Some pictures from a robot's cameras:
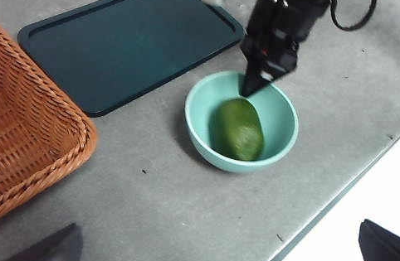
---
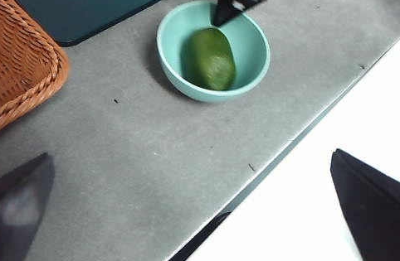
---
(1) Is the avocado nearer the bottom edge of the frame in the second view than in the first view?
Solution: No.
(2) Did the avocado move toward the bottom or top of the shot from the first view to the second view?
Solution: Top.
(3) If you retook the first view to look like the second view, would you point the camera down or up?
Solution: Down.
